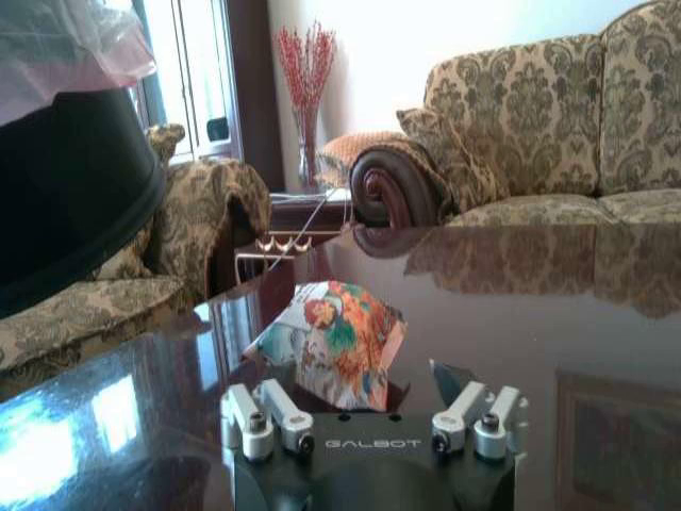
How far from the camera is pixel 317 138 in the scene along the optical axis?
2422mm

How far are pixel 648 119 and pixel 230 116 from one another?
2126 millimetres

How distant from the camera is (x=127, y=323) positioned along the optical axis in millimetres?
694

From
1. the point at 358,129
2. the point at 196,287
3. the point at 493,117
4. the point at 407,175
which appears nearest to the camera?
the point at 196,287

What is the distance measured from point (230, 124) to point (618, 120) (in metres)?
2.04

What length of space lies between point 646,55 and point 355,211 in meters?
1.20

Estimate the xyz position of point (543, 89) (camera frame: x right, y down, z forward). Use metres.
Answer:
(0.856, -0.550, 1.477)

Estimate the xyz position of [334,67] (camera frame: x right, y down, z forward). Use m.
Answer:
(-0.062, -0.955, 2.277)

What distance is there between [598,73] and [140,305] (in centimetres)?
174.0

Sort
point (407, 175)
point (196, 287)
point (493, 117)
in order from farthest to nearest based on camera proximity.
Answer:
point (493, 117)
point (407, 175)
point (196, 287)

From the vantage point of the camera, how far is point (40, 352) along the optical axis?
22.61 inches

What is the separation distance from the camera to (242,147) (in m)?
2.25

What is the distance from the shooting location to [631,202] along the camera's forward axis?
3.575 ft

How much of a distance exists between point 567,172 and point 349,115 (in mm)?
1309

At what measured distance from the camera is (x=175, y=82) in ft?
8.02

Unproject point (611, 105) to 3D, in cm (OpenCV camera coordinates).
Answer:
(107.1, -46.5, 137.5)

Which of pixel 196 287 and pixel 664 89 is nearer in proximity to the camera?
pixel 196 287

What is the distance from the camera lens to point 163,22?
7.885 feet

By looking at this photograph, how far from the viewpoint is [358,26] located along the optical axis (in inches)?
84.84

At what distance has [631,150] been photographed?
4.369ft

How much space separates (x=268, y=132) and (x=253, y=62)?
35.3 centimetres

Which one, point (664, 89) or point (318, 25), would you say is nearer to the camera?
point (664, 89)

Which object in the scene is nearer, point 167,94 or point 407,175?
point 407,175
